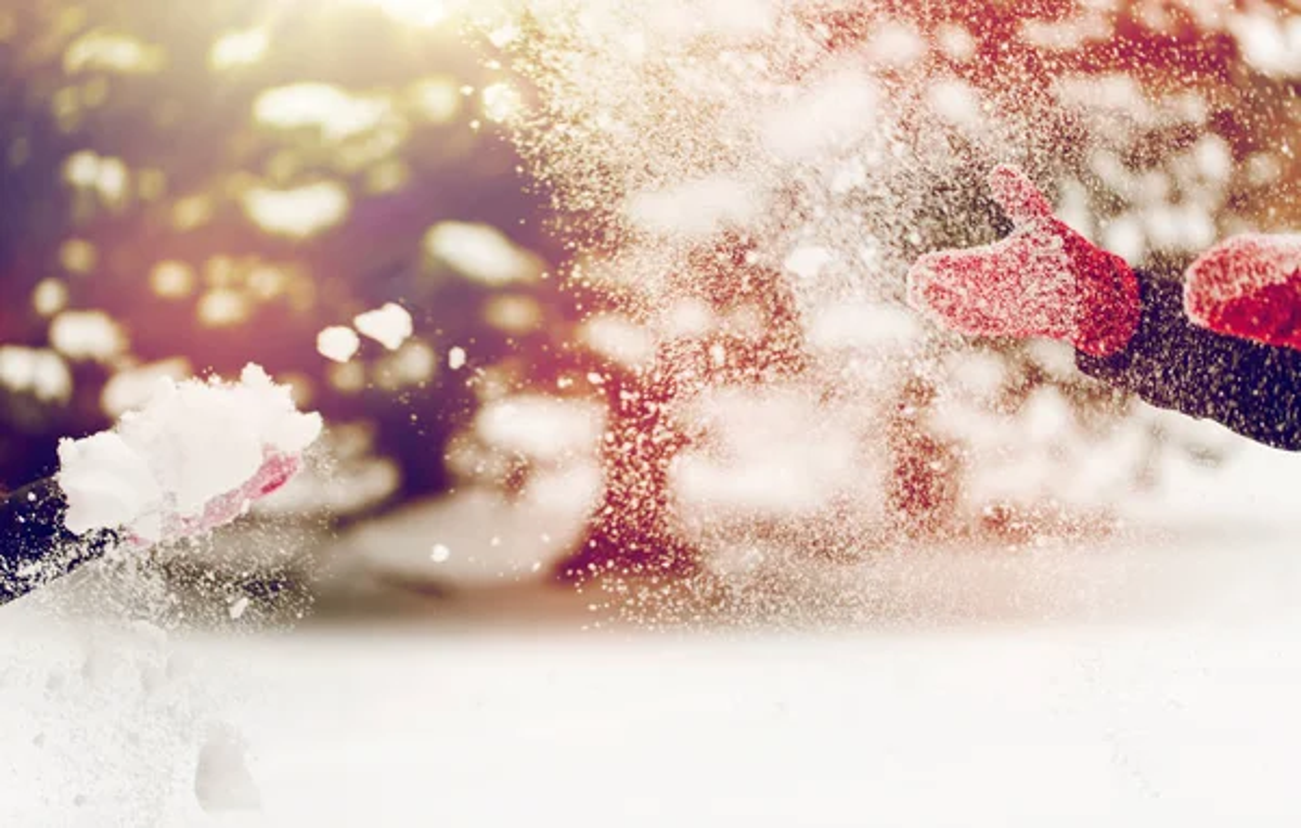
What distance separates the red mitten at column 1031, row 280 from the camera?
The camera is 60.3 inches from the red mitten at column 1031, row 280.
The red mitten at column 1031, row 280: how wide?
Maybe 4.7 inches.
